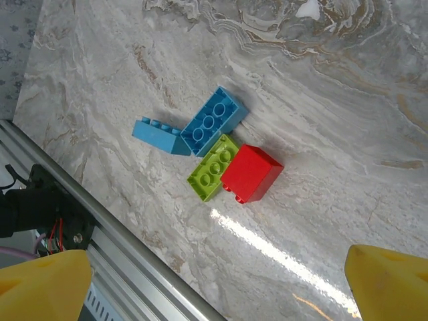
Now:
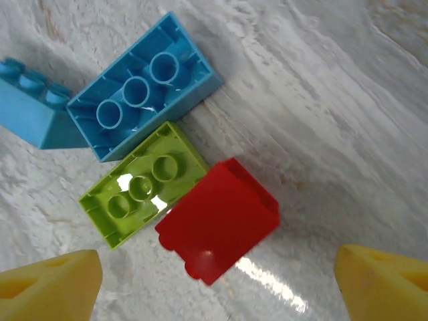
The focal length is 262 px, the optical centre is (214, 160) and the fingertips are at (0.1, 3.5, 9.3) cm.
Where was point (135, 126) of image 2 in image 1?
[209, 138]
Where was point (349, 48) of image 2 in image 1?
[306, 83]
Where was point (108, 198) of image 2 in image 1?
[200, 176]
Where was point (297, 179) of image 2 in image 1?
[291, 152]
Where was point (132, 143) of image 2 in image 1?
[209, 145]
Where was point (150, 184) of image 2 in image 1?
[218, 165]
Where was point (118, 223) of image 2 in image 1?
[205, 190]
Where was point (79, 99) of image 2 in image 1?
[185, 130]
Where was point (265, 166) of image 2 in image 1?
[275, 149]
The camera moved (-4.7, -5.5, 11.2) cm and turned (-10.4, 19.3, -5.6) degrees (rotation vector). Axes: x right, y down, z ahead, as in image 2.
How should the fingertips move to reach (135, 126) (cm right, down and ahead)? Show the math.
Same point in image 1: (209, 138)
Lens distortion: small
With the camera's turn undone = (209, 138) rotated by (10.4, -19.3, 5.6) degrees = (120, 80)
Parallax in y = 80 - 126 = -46 px
Pixels from centre = 80 - 160 = -80 px
Depth = (focal length * move down - pixels from centre * move ahead) / parallax = (262 * (-5.5) - (-80) * 11.2) / (-46) = (-1441 - (-896)) / (-46) = -545 / (-46) = 11.8 cm
Right of the camera = (x - centre x) * depth / focal length = (135 - 214) * 11.8 / 262 = -3.6 cm
Down from the camera = (y - centre y) * depth / focal length = (126 - 160) * 11.8 / 262 = -1.5 cm
Offset = (right, down, depth) - fingertips = (-3.6, -1.5, 11.8) - (0.1, 3.5, 9.3) = (-3.7, -5.0, 2.5) cm
Between the fingers? no
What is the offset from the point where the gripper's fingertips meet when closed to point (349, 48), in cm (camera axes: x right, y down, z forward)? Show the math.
Same point in image 1: (306, 83)
Lens distortion: small
With the camera's turn undone = (306, 83) rotated by (10.4, -19.3, 5.6) degrees = (226, 40)
Parallax in x = 226 - 349 = -123 px
Pixels from centre = 226 - 214 = 12 px
Depth = (focal length * move right - pixels from centre * move ahead) / parallax = (262 * (-4.7) - 12 * 11.2) / (-123) = (-1231.4 - 134.4) / (-123) = -1365.8 / (-123) = 11.1 cm
Right of the camera = (x - centre x) * depth / focal length = (349 - 214) * 11.1 / 262 = 5.7 cm
Down from the camera = (y - centre y) * depth / focal length = (48 - 160) * 11.1 / 262 = -4.7 cm
Offset = (right, down, depth) - fingertips = (5.7, -4.7, 11.1) - (0.1, 3.5, 9.3) = (5.6, -8.2, 1.8) cm
Between the fingers? no
